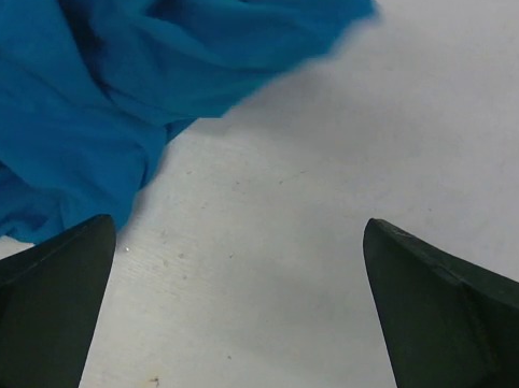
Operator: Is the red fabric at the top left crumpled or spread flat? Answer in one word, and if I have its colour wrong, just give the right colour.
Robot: Blue
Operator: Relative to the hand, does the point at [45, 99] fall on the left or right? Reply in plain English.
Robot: Left, as far as I can tell.
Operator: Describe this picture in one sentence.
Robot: A crumpled blue cloth lies on a pale, speckled surface, with two dark gripper fingers at the lower left and lower right edges.
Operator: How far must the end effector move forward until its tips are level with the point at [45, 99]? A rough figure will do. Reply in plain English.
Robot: Still 0.15 m.
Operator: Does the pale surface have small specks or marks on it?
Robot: Yes, there are small specks and marks on the pale surface.
